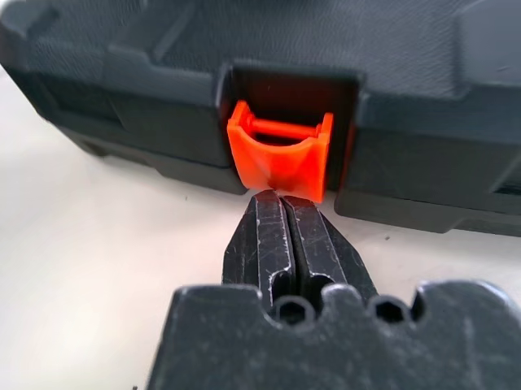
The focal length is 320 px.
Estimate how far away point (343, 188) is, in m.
0.097
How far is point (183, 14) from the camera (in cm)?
9.3
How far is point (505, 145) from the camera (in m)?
0.065
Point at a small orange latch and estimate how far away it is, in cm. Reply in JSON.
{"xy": [281, 154], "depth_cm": 7.5}
